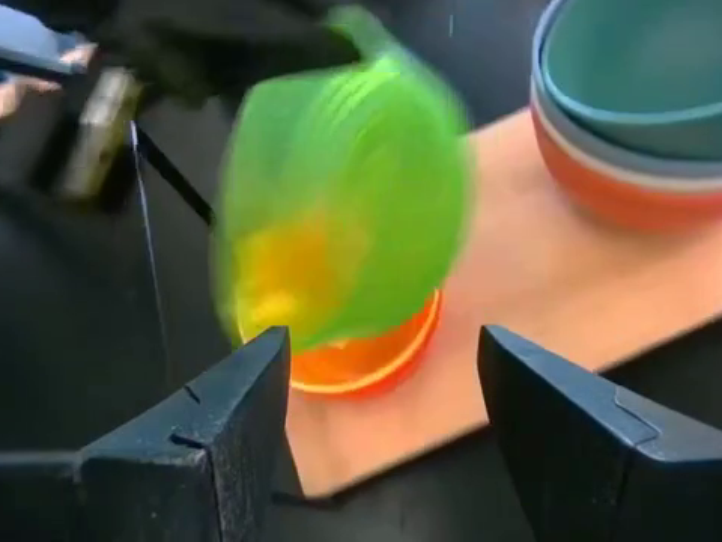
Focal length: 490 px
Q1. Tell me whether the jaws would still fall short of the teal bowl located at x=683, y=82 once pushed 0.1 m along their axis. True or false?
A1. true

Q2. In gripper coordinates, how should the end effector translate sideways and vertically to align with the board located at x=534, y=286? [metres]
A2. right: 0.11 m, then down: 0.06 m

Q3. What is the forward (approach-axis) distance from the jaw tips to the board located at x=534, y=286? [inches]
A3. 8 in

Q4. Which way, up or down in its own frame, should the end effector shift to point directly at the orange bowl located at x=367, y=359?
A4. down

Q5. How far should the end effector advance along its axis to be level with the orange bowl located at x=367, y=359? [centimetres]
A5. 17 cm

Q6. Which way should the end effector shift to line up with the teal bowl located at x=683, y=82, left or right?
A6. right

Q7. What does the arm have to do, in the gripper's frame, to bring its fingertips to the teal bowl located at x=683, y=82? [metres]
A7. right: 0.17 m, then up: 0.06 m, then forward: 0.19 m

